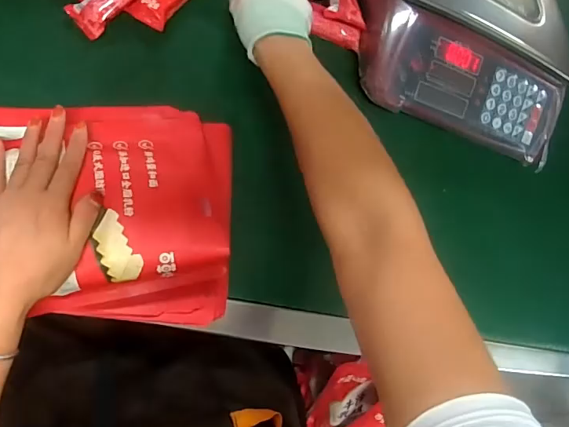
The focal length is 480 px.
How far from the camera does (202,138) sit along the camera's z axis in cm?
47.3

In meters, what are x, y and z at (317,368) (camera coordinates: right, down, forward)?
(0.058, 0.227, 0.704)

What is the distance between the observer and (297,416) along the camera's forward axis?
1.850 ft

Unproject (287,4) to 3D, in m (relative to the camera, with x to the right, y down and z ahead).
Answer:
(0.017, -0.219, 0.480)

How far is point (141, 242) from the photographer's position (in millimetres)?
397

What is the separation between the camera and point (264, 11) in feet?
1.556

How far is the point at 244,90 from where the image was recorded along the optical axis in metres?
0.534

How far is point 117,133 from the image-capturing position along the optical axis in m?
0.435

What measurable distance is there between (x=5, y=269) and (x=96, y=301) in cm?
10.4

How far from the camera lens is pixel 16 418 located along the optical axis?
448mm

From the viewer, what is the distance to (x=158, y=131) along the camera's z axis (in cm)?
45.3

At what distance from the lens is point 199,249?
408mm

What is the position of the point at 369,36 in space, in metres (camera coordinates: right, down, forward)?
(0.116, -0.210, 0.556)

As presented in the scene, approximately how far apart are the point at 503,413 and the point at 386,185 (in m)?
0.189
